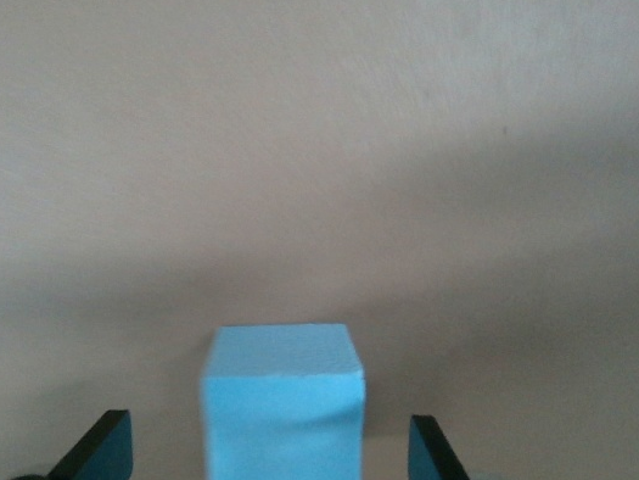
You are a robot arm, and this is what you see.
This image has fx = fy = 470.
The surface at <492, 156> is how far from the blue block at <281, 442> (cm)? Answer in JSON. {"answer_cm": 13.5}
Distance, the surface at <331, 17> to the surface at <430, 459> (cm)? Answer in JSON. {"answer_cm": 15.6}
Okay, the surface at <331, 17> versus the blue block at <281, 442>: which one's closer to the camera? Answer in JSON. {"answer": "blue block at <281, 442>"}
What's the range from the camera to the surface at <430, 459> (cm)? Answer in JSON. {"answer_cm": 12.3}
